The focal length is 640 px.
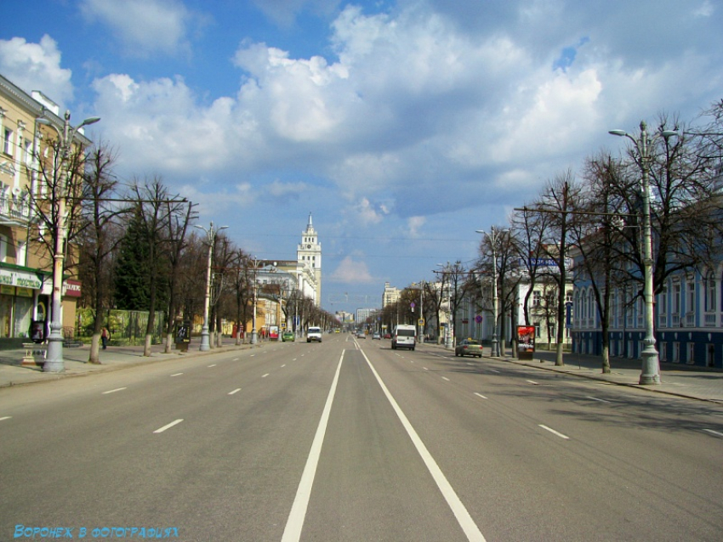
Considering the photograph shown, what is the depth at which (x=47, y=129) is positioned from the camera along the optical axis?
4203 centimetres

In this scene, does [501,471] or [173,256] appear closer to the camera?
[501,471]

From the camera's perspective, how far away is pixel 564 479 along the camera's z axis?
810cm

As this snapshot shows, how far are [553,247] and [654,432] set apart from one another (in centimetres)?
4739

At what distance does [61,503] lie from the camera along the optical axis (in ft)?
21.4

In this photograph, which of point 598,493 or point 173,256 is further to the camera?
point 173,256

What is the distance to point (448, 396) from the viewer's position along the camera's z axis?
743 inches

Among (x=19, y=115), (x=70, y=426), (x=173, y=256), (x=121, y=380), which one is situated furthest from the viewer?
(x=173, y=256)

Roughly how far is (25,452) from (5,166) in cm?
3339

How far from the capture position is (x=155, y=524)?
19.5 feet

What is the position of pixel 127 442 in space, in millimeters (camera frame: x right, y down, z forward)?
(-3673, 2687, 10086)

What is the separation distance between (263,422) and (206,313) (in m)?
37.0

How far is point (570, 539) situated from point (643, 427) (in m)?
8.41

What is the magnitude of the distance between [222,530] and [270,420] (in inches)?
285

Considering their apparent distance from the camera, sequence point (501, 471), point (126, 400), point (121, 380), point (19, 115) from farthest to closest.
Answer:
point (19, 115)
point (121, 380)
point (126, 400)
point (501, 471)

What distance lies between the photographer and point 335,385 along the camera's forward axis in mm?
21859

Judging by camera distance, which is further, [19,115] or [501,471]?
[19,115]

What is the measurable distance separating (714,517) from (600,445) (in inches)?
169

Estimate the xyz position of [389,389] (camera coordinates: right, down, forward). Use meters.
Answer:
(0.92, 3.82, 20.72)

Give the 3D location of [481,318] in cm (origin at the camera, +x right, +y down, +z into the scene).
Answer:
(1069, 422, 5753)

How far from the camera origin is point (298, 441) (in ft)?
34.6

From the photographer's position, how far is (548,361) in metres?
46.3

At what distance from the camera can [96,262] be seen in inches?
1287
